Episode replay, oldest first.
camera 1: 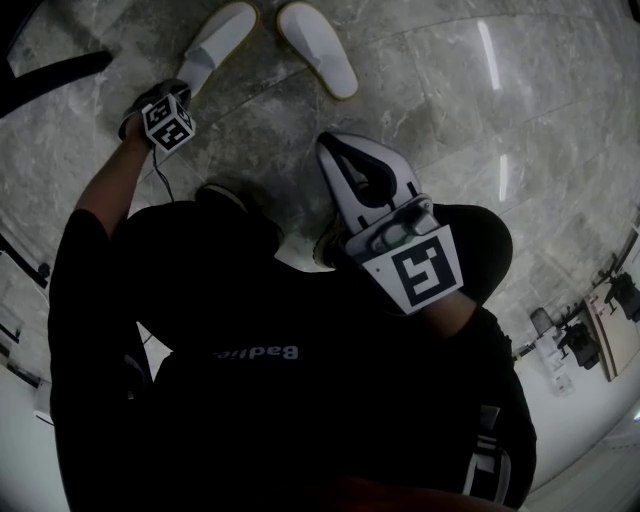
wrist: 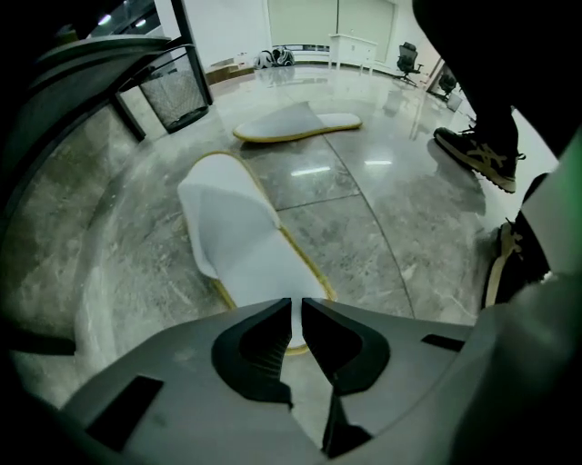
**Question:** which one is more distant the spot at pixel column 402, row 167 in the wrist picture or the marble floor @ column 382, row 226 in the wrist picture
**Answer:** The spot at pixel column 402, row 167 in the wrist picture is deeper.

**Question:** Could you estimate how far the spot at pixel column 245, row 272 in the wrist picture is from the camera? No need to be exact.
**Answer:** I'd say 13 centimetres.

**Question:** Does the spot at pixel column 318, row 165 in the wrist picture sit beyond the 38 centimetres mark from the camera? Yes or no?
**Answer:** no

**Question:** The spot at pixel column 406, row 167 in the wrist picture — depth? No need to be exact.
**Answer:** The depth is 18 centimetres.

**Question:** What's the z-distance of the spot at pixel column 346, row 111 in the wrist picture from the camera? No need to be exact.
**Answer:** I'd say 29 centimetres.

